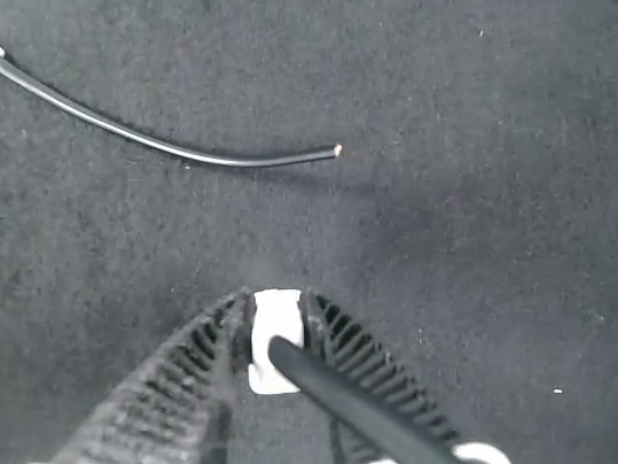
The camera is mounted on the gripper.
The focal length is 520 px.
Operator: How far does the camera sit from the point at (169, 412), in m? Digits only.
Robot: 0.088
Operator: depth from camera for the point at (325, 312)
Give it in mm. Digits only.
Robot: 120
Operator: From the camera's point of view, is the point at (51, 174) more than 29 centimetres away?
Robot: No.
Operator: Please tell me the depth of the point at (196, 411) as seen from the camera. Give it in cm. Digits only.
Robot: 8.9
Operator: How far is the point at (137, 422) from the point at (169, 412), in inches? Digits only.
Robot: 0.2
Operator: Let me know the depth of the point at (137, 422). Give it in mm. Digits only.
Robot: 86
